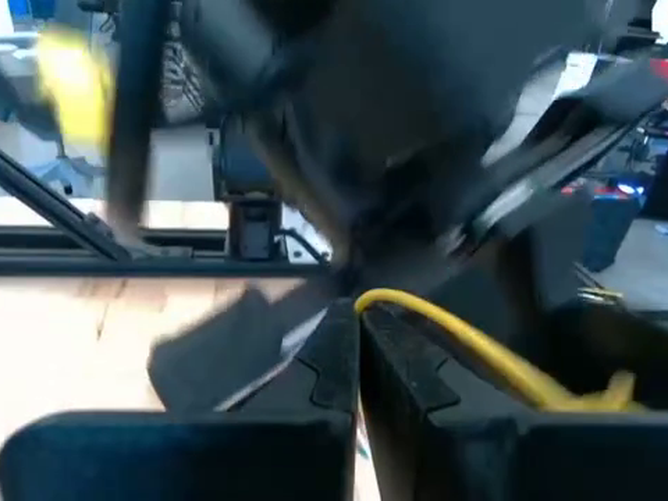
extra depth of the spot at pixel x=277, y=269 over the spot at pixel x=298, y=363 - 39.7cm.
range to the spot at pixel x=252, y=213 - 44.9cm.
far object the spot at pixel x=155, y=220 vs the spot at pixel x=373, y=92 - The spot at pixel x=155, y=220.
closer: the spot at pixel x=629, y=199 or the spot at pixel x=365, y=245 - The spot at pixel x=365, y=245.
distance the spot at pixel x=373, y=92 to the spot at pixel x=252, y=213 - 36.4cm.
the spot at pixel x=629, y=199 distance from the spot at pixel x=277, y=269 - 201.4cm.
